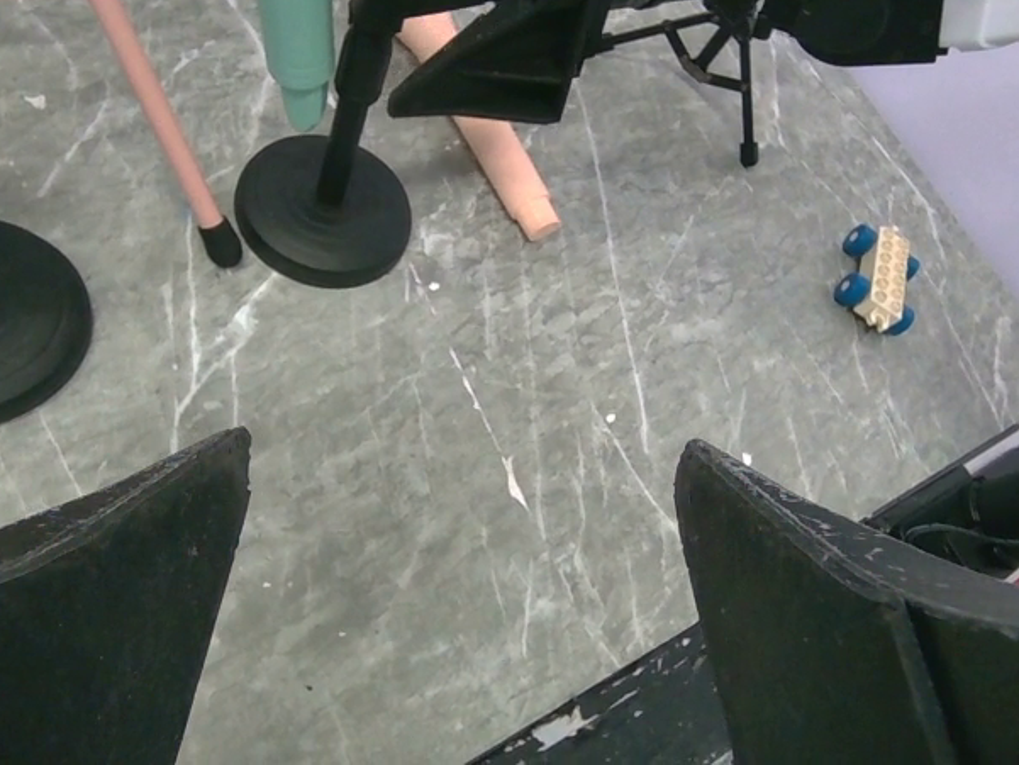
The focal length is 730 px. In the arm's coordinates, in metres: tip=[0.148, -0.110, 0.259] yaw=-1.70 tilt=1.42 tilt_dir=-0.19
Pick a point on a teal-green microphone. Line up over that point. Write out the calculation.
Teal-green microphone: at (295, 0)
Spot straight below the gripper: (284, 636)
Gap right in the picture ≈ -0.053 m
Gap up in the picture ≈ 0.223 m
Picture right, in the arm's axes = (cos(yaw), sin(yaw)) = (cos(-1.70), sin(-1.70)) = (-0.129, -0.992)
Picture up, in the arm's axes = (-sin(yaw), cos(yaw)) = (0.992, -0.129)
Move = gap right · picture right + gap up · picture up = -0.053 · (-0.129, -0.992) + 0.223 · (0.992, -0.129) = (0.228, 0.024) m
Target = tip + move = (0.148, -0.110) + (0.228, 0.024) = (0.376, -0.086) m
Length of the move = √(0.228² + 0.024²) = 0.229 m
Lined up before the move (within 0.02 m)? 0.229 ≥ 0.02, so no
